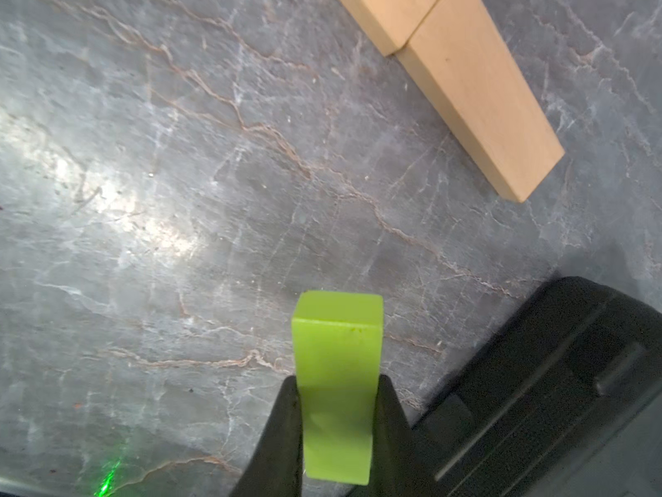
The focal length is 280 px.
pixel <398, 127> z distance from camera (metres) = 0.124
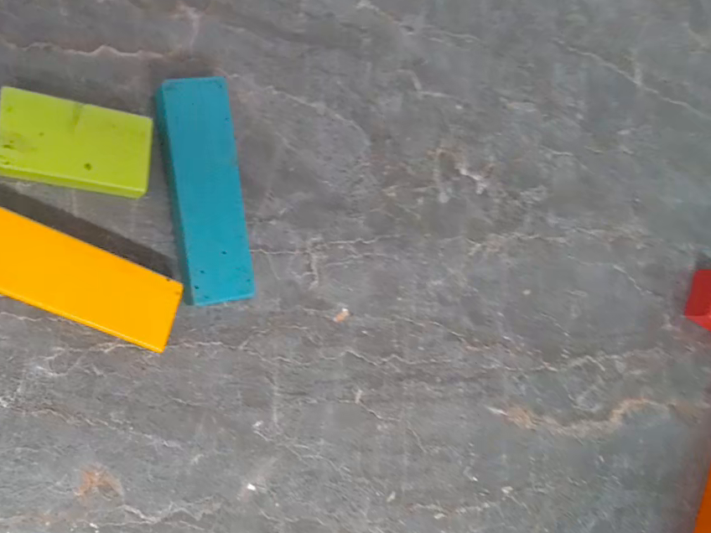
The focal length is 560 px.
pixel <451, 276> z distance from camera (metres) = 0.328
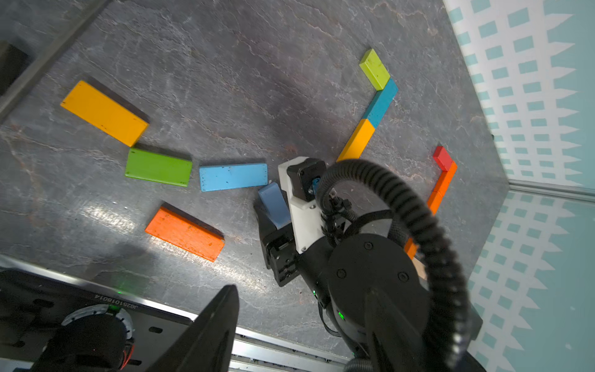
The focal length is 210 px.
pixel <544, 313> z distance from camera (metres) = 0.595
